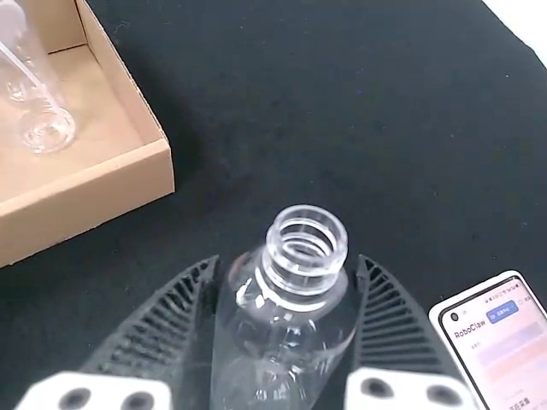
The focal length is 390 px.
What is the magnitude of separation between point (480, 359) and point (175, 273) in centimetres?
18.4

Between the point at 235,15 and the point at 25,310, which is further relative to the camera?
the point at 235,15

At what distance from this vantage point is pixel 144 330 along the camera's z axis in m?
0.09

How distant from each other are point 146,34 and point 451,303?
0.28m

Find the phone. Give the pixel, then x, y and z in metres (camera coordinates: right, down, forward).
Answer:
(491,342), at (0.132, 0.085, 0.230)

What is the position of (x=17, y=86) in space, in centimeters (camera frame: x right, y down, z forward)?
(-15.8, -7.1, 24.4)

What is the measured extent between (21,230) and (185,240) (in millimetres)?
84

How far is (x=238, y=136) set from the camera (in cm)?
26.7

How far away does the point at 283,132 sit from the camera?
27.2 cm

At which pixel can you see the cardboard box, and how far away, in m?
(103, 192), 0.209 m

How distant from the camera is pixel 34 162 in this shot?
239 millimetres

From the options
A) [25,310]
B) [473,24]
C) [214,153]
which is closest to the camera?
[25,310]

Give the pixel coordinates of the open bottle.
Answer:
(291,299)

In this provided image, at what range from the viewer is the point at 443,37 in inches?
12.98

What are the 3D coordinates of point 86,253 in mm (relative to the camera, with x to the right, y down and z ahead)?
(-105, 31, 225)

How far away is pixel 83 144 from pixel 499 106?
30.8 cm

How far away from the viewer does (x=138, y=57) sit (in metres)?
0.28

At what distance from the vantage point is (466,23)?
1.117 ft

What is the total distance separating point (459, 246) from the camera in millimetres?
254

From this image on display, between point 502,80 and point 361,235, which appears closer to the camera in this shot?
point 361,235
